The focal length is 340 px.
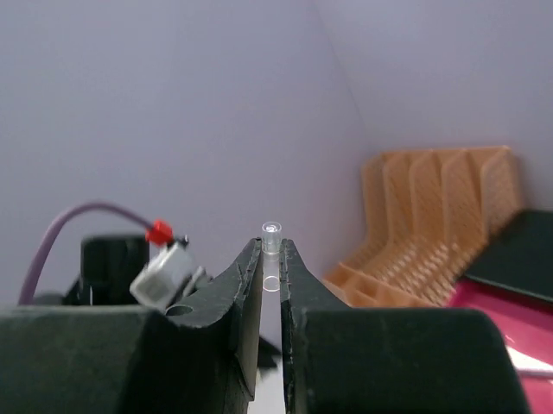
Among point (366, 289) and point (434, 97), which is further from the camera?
point (366, 289)

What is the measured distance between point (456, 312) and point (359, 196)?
2.920ft

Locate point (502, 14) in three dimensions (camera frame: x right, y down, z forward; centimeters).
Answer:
(33.9, -29.6, 51.9)

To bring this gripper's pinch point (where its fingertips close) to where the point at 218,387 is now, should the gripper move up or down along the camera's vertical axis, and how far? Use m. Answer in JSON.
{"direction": "down", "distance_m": 0.017}

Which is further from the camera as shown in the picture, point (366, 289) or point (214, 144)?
point (366, 289)

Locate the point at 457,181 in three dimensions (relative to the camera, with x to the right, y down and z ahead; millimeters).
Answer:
(348, -47, 674)

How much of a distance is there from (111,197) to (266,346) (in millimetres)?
432

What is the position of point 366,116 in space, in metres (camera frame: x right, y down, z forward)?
(0.216, -0.231, 0.876)

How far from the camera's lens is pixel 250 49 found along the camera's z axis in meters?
0.726

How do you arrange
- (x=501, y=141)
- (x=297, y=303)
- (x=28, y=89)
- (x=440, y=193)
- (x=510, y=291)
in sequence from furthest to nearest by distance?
(x=440, y=193) → (x=501, y=141) → (x=28, y=89) → (x=510, y=291) → (x=297, y=303)

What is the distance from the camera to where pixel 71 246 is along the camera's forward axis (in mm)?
597

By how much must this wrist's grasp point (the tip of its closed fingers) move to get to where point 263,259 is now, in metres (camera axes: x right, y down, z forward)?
(-0.003, 0.004, -0.009)

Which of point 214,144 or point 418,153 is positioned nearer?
point 214,144

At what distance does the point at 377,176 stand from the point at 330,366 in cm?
89.3

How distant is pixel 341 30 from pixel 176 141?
461 mm

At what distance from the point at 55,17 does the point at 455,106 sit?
737 mm

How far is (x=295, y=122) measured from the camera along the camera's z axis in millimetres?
794

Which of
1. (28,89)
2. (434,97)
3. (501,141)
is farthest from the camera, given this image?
(434,97)

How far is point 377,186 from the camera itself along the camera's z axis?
0.889 metres

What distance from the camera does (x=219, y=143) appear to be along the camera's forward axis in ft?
2.334

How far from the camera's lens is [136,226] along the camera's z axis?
0.648m

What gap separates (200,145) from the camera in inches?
27.30

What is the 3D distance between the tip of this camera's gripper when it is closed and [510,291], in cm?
44.5

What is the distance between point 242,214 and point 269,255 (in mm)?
615

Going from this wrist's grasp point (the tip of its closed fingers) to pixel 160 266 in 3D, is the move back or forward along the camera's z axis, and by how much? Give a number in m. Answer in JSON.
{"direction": "forward", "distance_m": 0.134}

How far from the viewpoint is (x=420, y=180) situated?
74.1 centimetres

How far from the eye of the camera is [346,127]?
34.10 inches
